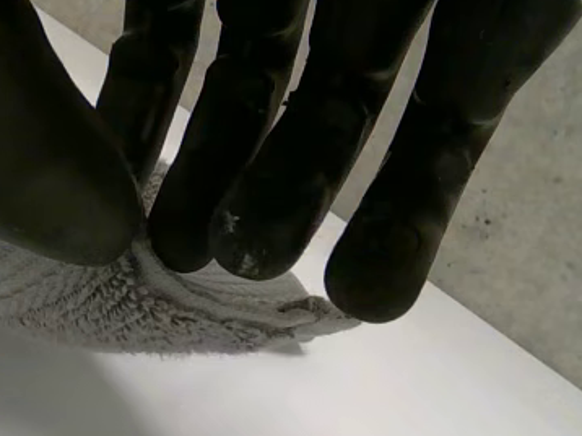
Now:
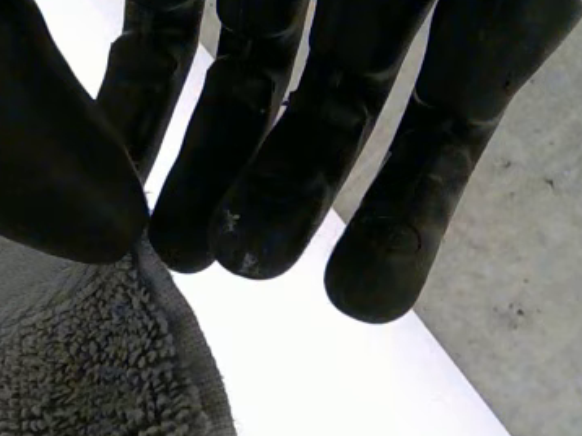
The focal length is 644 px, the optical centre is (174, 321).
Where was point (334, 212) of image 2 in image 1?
hidden
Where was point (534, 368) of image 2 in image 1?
[515, 270]
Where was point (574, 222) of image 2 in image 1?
[512, 123]
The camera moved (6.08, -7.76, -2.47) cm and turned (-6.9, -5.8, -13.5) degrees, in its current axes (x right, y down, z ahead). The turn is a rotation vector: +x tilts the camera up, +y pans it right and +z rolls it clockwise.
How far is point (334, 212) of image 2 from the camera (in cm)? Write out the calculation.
Same point in image 1: hidden, so can't triangulate
Estimated depth ≈ 68.1 cm
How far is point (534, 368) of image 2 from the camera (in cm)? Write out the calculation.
Same point in image 1: (515, 270)
Lens distortion: small
With the camera's turn undone = (515, 270) rotated by (6.9, 5.8, 13.5) degrees = (619, 282)
Shift in y = 282 - 368 = -86 px
Pixels from centre = 282 - 321 = -39 px
Depth = (focal length × move down - pixels from centre × move ahead) / shift = (644 × (-7.76) - (-39) × (-2.47)) / (-86) = (-4997.44 - 96.33) / (-86) = -5093.77 / (-86) = 59.2 cm
